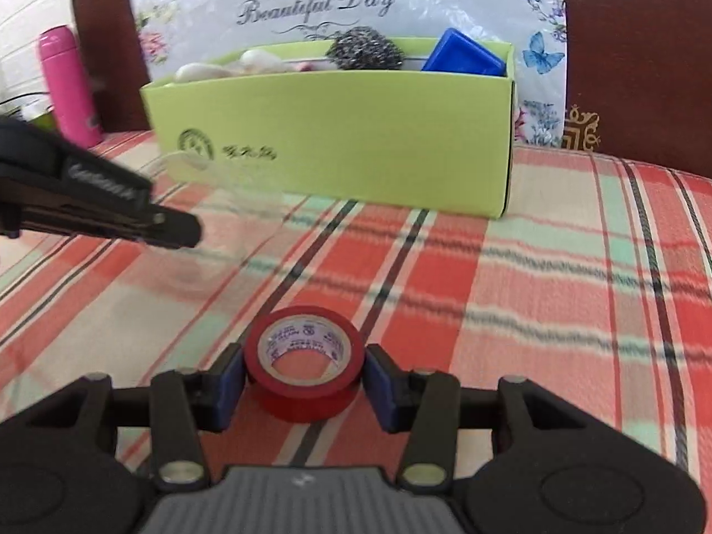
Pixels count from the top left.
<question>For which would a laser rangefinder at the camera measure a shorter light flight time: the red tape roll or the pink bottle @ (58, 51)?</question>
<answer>the red tape roll</answer>
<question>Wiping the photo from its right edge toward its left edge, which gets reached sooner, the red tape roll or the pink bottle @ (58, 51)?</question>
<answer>the red tape roll</answer>
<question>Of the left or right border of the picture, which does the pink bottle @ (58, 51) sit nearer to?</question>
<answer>left</answer>
